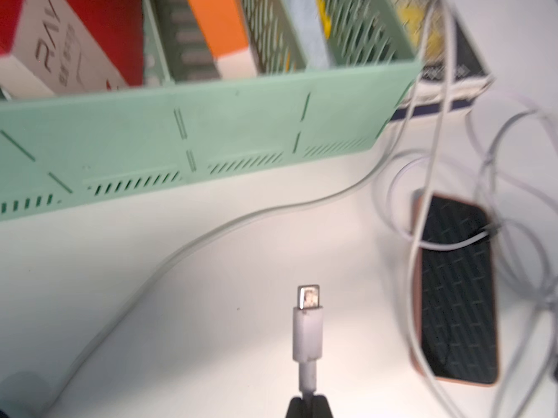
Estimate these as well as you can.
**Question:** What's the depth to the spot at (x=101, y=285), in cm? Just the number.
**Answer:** 19.8

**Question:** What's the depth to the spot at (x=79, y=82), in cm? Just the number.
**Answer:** 17.5

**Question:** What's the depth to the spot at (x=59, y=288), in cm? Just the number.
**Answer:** 19.5

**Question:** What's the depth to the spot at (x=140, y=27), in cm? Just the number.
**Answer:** 25.8

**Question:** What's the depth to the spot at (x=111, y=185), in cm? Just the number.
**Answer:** 20.4

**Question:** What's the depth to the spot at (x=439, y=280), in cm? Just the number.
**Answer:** 20.6

